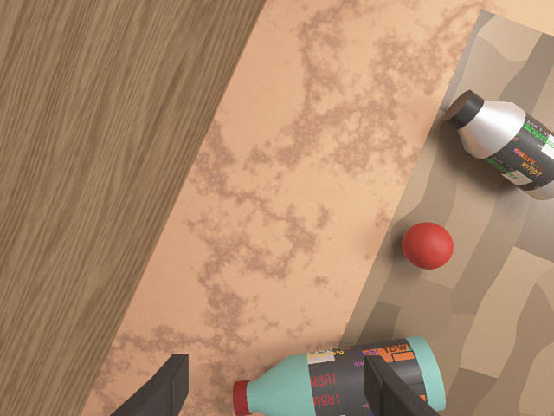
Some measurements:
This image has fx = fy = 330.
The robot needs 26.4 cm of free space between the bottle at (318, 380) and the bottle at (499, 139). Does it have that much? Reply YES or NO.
NO
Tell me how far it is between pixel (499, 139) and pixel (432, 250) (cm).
10.2 cm
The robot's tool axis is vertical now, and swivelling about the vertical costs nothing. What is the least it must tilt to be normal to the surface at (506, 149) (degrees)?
33 deg
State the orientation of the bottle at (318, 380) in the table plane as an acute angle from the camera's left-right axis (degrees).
10 deg
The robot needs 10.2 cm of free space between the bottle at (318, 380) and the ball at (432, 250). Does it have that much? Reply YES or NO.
NO
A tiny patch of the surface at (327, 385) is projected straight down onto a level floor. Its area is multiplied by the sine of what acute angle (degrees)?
53 deg
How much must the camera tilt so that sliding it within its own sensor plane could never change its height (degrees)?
8 deg
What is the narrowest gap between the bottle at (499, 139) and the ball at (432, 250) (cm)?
6.5 cm
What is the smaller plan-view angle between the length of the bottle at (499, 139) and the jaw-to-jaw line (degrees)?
33 deg
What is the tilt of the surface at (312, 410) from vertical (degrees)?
86 deg
